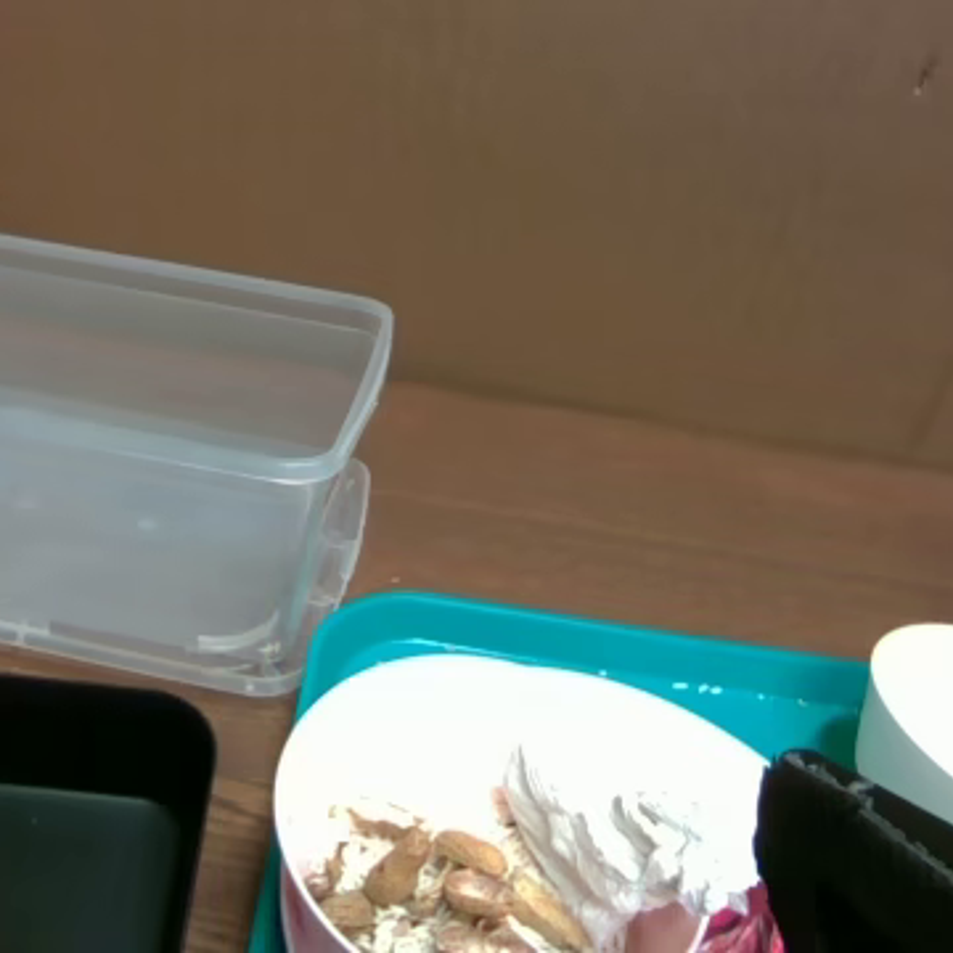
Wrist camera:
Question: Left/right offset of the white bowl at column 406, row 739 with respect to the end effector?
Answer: right: 1.9 cm

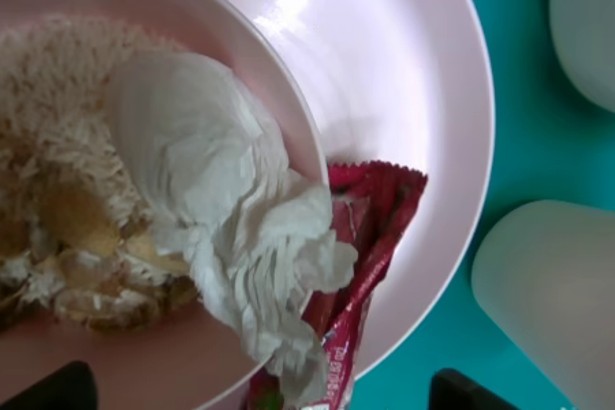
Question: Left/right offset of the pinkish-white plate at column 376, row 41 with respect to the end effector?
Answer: right: 3.8 cm

